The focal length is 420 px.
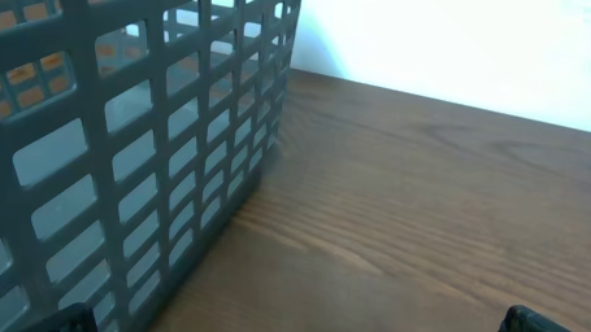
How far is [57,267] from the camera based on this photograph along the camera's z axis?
0.164m

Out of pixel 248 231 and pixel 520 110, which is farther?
pixel 520 110

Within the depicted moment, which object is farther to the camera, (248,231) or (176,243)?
(248,231)

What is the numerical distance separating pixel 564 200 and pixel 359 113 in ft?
0.819

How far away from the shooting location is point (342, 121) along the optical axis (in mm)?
525

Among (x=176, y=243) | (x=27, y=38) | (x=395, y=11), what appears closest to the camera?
(x=27, y=38)

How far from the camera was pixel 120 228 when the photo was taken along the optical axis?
180 mm

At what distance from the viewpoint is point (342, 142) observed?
48.5 cm

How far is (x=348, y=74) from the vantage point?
0.634 metres

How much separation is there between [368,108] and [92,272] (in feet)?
1.428

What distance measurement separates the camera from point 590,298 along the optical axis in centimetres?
31.5

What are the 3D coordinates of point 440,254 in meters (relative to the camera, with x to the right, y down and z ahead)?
(0.120, 0.073, 0.344)

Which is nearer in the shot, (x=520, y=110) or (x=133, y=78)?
(x=133, y=78)

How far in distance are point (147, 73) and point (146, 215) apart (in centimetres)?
6.9

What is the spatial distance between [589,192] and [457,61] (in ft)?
0.756

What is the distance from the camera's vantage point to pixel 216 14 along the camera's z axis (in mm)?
232

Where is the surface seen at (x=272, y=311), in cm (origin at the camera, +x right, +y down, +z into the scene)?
(-1.6, 10.0, 28.6)

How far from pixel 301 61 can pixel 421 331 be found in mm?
466

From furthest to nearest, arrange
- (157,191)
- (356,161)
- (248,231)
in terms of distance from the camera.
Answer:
(356,161)
(248,231)
(157,191)

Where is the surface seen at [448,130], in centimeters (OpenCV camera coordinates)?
(19.1, -4.4, 52.8)

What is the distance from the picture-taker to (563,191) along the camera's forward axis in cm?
43.4

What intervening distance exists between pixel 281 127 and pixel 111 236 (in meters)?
0.340

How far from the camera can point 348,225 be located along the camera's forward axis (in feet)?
1.203
